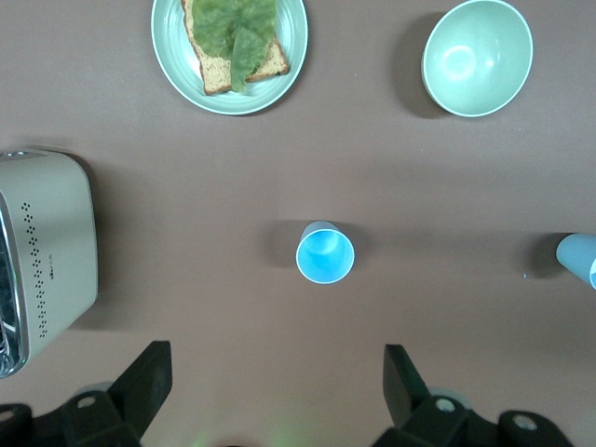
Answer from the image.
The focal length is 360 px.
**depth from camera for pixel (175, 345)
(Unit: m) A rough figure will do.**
0.61

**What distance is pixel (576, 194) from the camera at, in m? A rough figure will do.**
0.55

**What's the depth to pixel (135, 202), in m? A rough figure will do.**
0.54

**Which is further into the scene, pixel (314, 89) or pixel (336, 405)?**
pixel (336, 405)

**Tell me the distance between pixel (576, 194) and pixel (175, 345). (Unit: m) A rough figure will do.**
0.68

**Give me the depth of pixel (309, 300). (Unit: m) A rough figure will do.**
0.59

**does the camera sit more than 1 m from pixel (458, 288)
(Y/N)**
N

